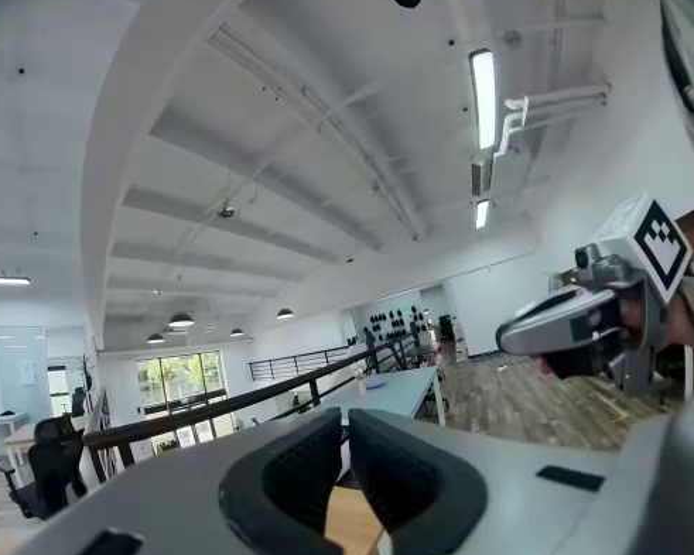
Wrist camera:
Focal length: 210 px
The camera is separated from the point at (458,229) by 5.50 m.
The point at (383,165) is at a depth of 3.00 m.
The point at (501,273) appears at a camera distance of 4.95 m.
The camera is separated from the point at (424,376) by 1.82 m.
